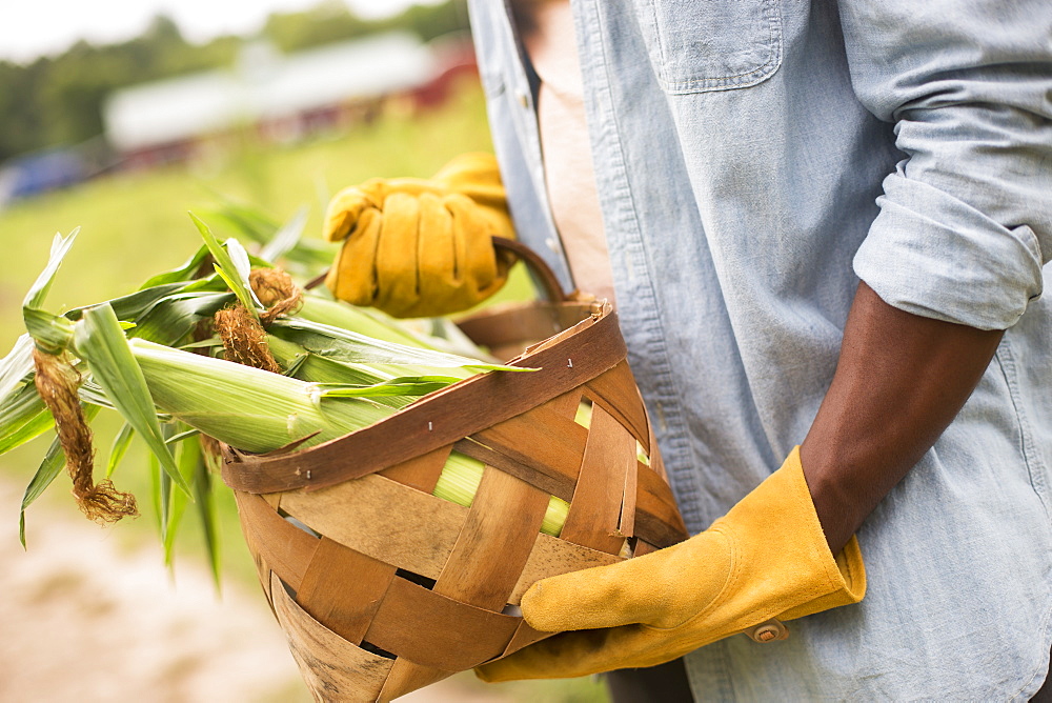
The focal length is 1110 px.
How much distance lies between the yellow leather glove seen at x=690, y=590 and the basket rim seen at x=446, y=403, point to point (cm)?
18.7

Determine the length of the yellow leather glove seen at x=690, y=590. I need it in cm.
24.5

